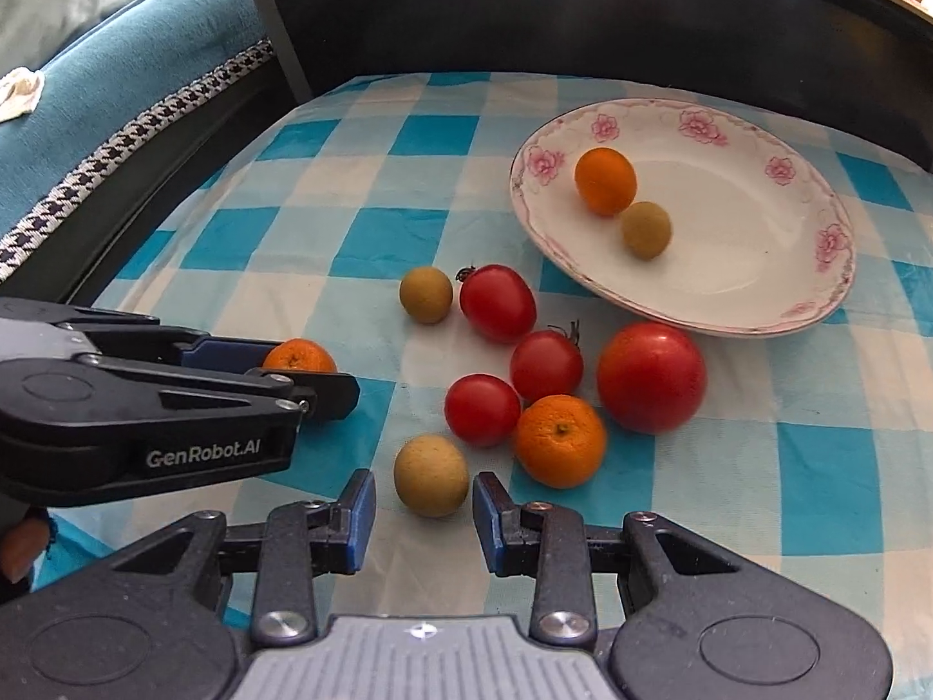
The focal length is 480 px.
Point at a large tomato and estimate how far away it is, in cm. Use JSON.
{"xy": [498, 302], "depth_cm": 19.6}
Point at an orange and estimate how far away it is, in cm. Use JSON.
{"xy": [559, 436], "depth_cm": 15.7}
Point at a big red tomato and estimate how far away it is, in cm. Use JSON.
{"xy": [651, 378], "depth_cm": 14.9}
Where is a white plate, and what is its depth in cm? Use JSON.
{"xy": [759, 255], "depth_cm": 19.3}
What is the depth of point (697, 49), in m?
0.251
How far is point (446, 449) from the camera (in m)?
0.145
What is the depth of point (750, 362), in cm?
17.5
